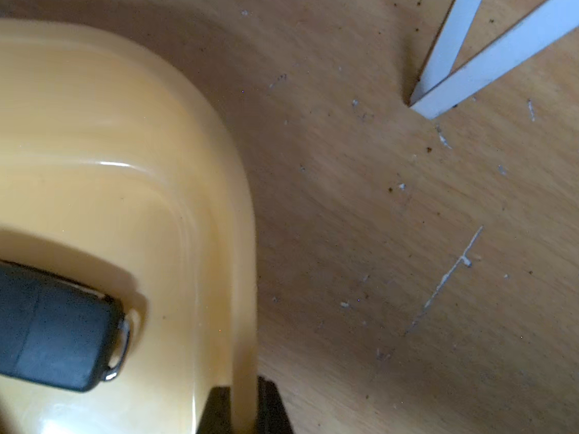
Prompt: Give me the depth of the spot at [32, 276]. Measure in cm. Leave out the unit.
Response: 10.6

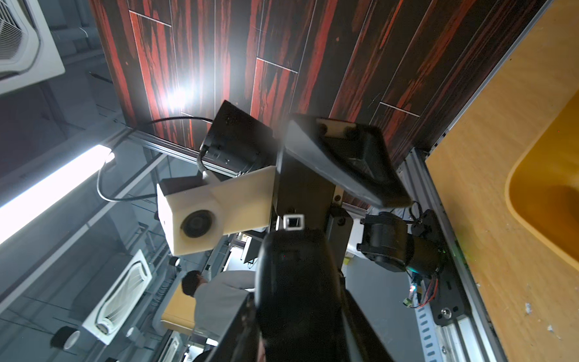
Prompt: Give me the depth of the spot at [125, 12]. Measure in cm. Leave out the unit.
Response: 55.8

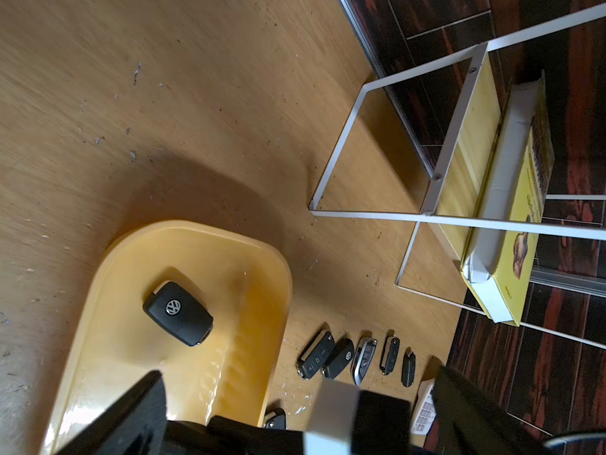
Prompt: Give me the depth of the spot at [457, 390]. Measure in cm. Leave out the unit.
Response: 7.3

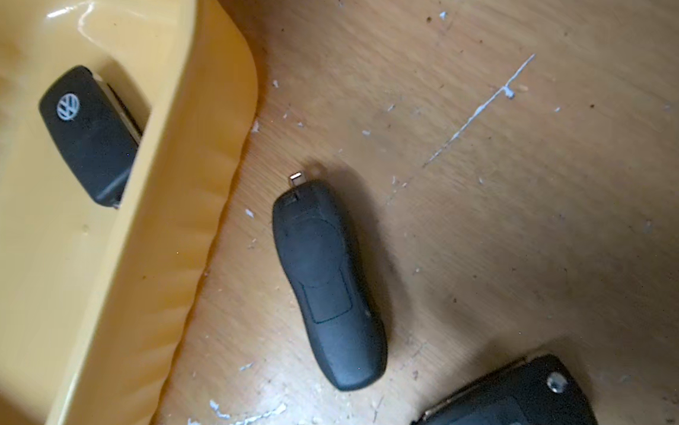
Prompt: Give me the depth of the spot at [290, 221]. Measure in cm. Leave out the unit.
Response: 16.1

